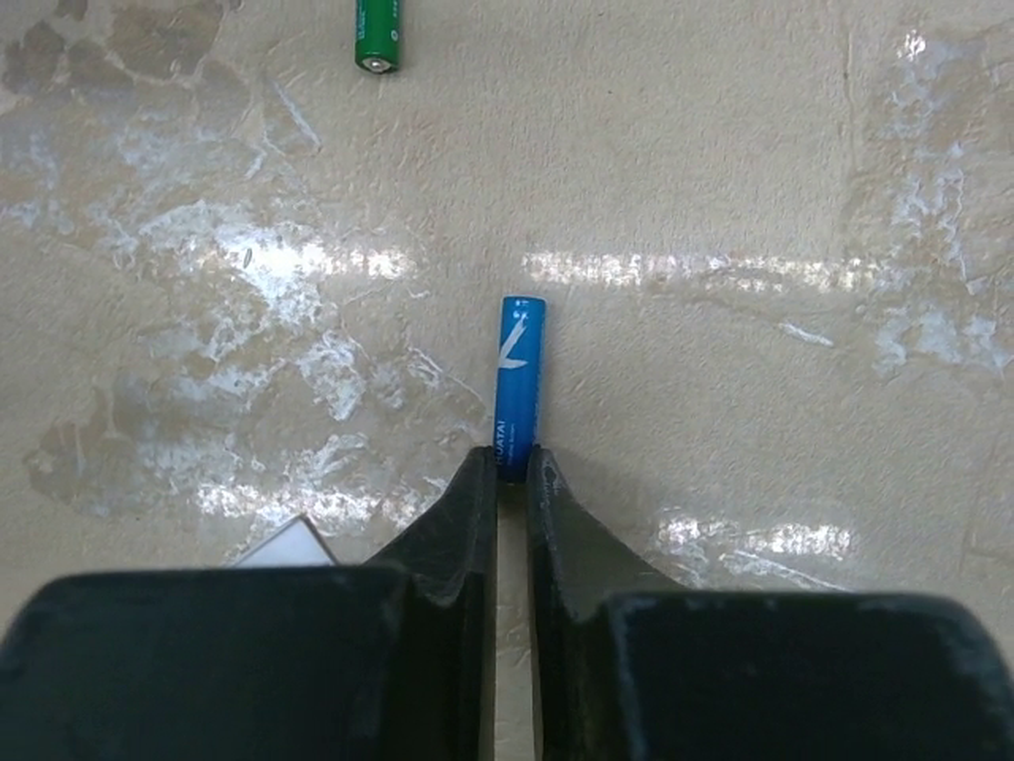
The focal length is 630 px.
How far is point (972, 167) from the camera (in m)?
0.139
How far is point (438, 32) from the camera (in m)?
0.149
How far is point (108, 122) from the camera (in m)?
0.159
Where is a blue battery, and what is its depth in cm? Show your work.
Pixel: (523, 317)
Endpoints: (511, 481), (524, 298)
Apparent size = sqrt((524 - 511)**2 + (481 - 298)**2) = 183 px
Actual size ~ 4.2 cm
Depth = focal length * actual size / apparent size = 630 * 4.2 / 183 = 14.5 cm
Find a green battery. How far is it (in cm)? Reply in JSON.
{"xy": [371, 56], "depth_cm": 14.3}
